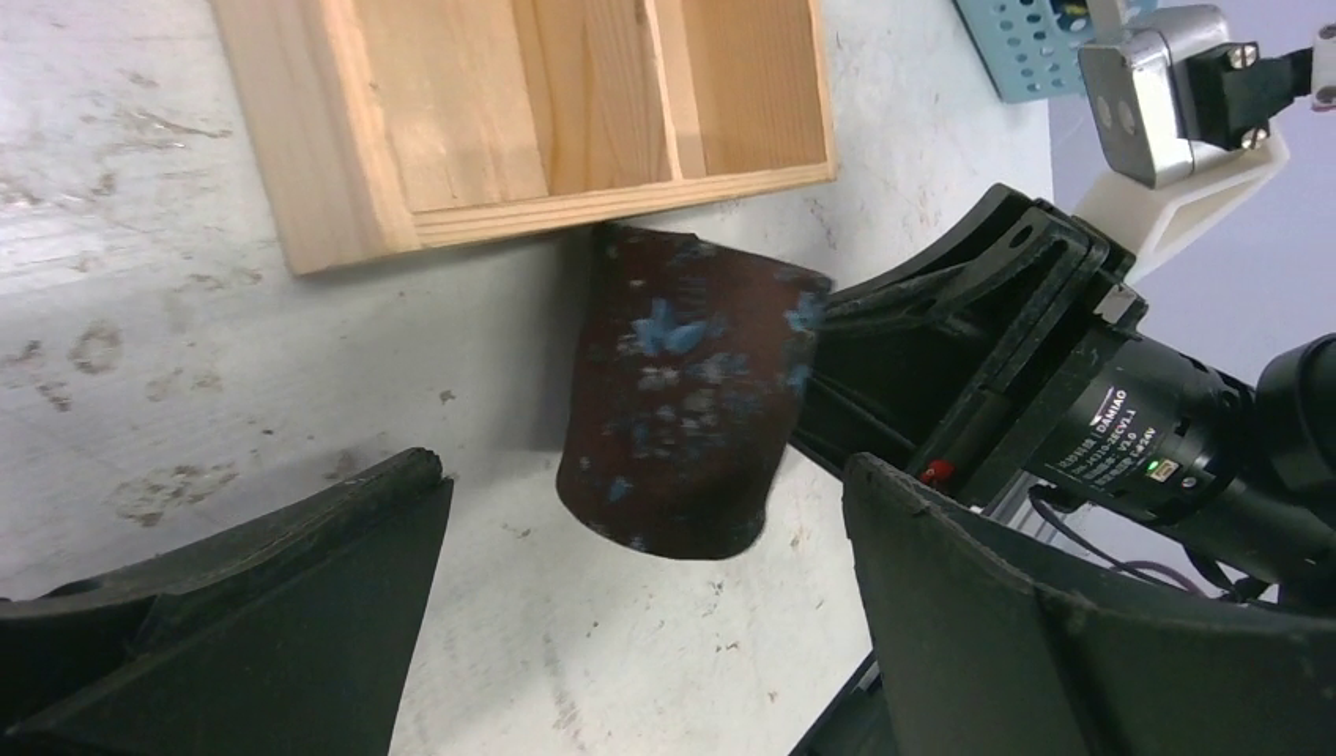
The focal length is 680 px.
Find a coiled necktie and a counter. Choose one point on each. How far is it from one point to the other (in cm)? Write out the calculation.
Coiled necktie: pixel (681, 413), depth ≈ 15.3 cm
Counter: pixel (158, 363), depth ≈ 14.1 cm
Difference in the image plane ≈ 11.0 cm
Depth difference = 15.3 − 14.1 = 1.2 cm
Total distance = √(difference in the image plane² + depth difference²) = √(11.0² + 1.2²) = 11.1 cm
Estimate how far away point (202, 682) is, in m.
0.072
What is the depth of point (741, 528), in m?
0.164
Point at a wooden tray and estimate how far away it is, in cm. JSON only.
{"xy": [355, 174], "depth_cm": 12.1}
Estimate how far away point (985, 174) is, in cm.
46.1
